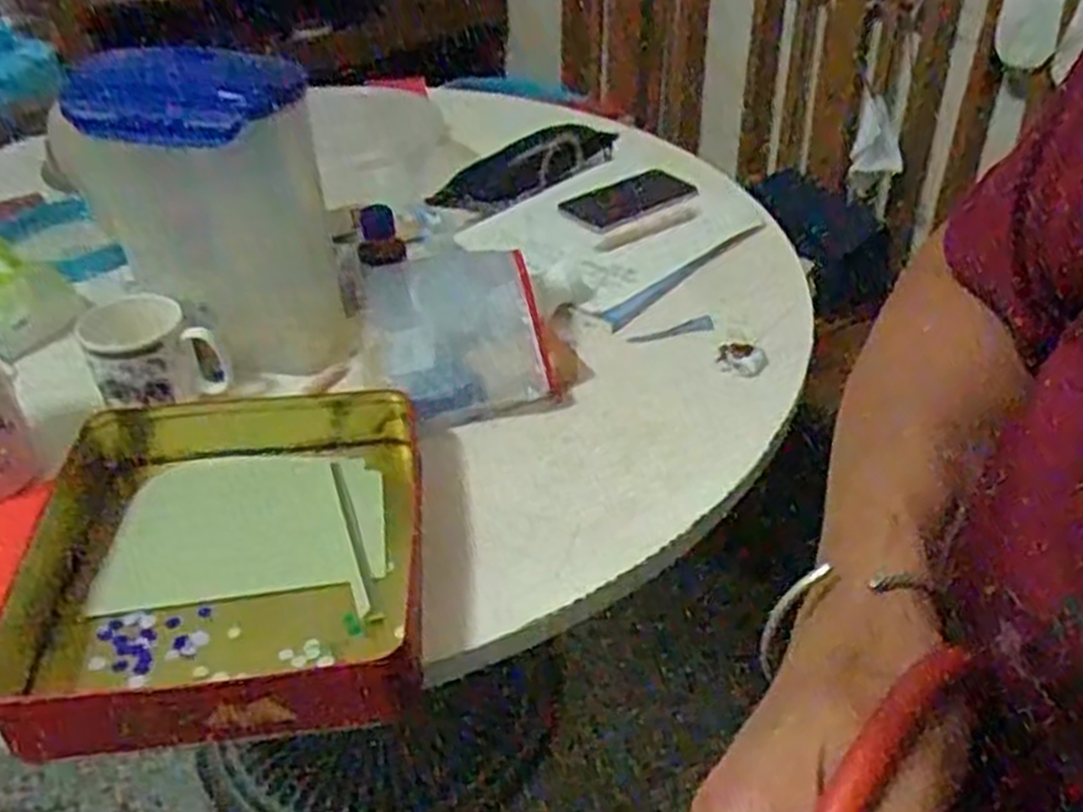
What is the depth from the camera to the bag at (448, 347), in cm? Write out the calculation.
Edges: (363, 346), (546, 346)
Real size parallel to the image plane ≈ 16.4 cm
Size in the image = 546 − 363 = 183 px
Focal length ≈ 950 px
Distance from the camera = focal length × real size ÷ size in the image = 950 × 16.4 ÷ 183 = 85.1 cm
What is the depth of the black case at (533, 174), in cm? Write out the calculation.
Edges: (442, 207), (602, 131)
Real size parallel to the image plane ≈ 21.6 cm
Size in the image = √((602 − 442)² + (207 − 131)²) = 177 px
Distance from the camera = focal length × real size ÷ size in the image = 950 × 21.6 ÷ 177 = 115.9 cm
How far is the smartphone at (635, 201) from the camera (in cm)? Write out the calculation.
Edges: (558, 209), (695, 188)
Real size parallel to the image plane ≈ 16.4 cm
Size in the image = √((695 − 558)² + (209 − 188)²) = 139 px
Distance from the camera = focal length × real size ÷ size in the image = 950 × 16.4 ÷ 139 = 112.1 cm
